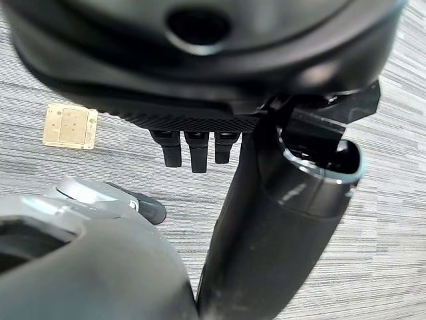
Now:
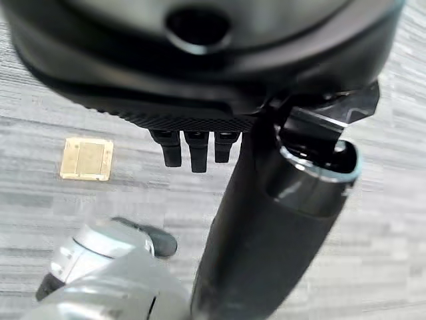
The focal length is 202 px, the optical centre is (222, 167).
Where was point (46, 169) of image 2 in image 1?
[28, 135]
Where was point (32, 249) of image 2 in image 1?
hidden
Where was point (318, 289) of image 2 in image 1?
hidden
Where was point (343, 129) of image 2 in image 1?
on the gripper
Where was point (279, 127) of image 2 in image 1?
on the gripper
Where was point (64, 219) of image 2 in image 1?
[48, 186]
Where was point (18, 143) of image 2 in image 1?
out of view
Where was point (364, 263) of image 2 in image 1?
hidden
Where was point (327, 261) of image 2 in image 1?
hidden
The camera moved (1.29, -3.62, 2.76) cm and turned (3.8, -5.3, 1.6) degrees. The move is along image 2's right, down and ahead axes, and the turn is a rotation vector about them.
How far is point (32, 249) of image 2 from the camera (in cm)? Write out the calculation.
Same point in image 1: hidden, so can't triangulate
Depth: about 48.4 cm
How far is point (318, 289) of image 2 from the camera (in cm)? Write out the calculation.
Same point in image 1: hidden, so can't triangulate
Depth: about 68.2 cm
